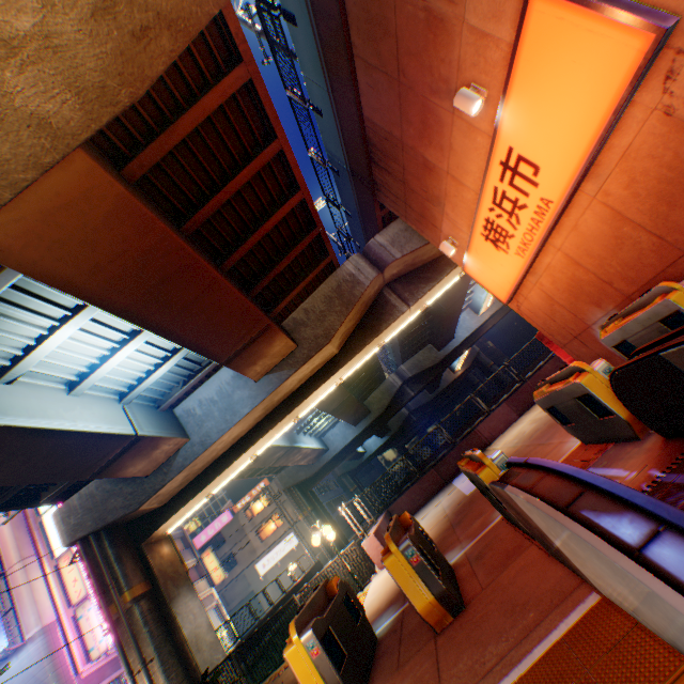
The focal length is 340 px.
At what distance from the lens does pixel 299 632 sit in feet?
15.2

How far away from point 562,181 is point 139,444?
13030mm

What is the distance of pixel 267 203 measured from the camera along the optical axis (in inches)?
390

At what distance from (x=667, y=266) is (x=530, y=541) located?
4.62 meters

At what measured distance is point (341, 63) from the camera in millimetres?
8352

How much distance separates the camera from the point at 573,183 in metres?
5.33

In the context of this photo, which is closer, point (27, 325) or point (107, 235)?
point (107, 235)

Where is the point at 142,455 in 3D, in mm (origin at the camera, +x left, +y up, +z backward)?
(6884, -3931, -11812)

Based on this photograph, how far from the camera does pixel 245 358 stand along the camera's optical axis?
458 inches

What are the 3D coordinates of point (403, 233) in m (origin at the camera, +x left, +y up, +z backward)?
(-2.50, 4.41, -13.90)

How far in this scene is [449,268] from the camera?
1455 cm

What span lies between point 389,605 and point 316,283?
1117cm

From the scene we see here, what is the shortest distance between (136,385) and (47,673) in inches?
883

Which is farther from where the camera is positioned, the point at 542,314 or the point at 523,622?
the point at 542,314

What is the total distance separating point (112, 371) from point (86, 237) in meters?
6.02

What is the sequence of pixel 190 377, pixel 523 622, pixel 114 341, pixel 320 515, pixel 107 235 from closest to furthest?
1. pixel 523 622
2. pixel 107 235
3. pixel 114 341
4. pixel 190 377
5. pixel 320 515

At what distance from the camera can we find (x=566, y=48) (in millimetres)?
4152

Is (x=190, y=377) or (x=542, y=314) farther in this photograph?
(x=190, y=377)

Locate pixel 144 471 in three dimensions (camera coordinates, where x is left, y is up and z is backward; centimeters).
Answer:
(734, -484, -1273)

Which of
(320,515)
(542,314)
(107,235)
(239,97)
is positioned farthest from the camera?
(320,515)

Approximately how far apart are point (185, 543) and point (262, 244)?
37140 mm

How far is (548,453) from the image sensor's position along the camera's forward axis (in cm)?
729

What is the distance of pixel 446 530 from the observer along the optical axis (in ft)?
27.7
